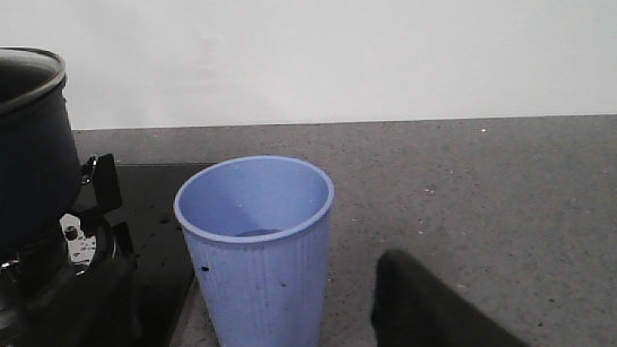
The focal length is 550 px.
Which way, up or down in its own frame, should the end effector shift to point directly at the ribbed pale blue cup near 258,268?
down
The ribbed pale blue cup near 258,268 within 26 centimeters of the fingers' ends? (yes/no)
yes
